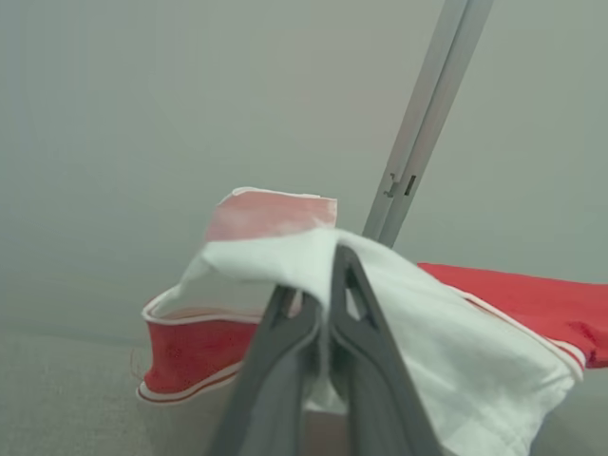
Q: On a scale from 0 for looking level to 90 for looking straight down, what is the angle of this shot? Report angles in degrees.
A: 21
